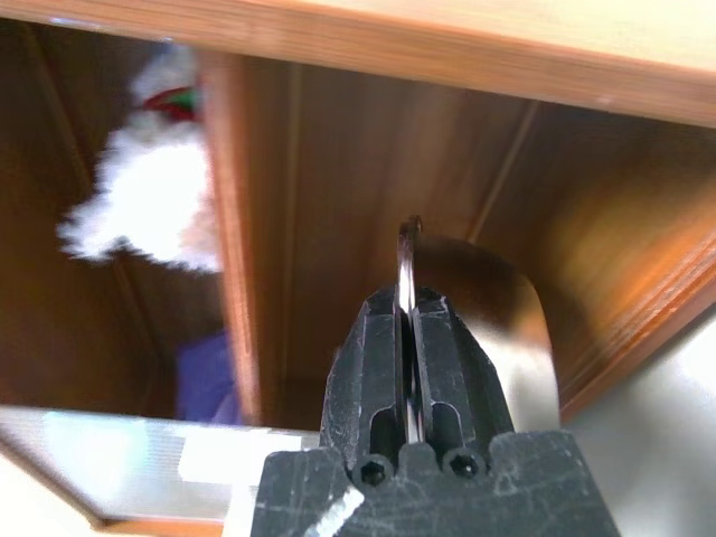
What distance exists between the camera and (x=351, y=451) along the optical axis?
68mm

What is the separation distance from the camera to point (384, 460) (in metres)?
0.063

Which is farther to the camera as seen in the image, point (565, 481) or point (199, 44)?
point (199, 44)

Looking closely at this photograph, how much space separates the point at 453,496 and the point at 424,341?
31 mm

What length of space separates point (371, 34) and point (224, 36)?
33 millimetres

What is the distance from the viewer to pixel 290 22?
0.095 m

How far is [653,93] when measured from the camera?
9.7 cm

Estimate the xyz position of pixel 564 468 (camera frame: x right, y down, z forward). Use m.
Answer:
(0.029, 0.028, 0.061)

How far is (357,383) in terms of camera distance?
7.8 centimetres

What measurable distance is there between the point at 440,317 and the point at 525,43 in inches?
2.37

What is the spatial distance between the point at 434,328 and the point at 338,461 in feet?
0.114

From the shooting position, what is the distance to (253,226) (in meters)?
0.186

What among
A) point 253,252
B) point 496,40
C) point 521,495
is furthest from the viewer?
point 253,252

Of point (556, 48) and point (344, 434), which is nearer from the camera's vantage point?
point (344, 434)

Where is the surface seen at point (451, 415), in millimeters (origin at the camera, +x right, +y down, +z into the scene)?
(16, 24, 71)

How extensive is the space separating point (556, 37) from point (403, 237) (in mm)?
60

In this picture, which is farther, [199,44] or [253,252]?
[253,252]

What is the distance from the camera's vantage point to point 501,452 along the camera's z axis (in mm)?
64

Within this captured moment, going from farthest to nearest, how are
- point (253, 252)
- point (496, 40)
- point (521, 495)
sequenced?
point (253, 252), point (496, 40), point (521, 495)

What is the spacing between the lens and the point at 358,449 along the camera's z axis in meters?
0.068

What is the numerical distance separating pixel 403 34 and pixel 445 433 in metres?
0.079

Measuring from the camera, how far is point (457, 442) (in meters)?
0.069

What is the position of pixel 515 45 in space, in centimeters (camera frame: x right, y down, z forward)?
(3.4, -4.7, 9.2)
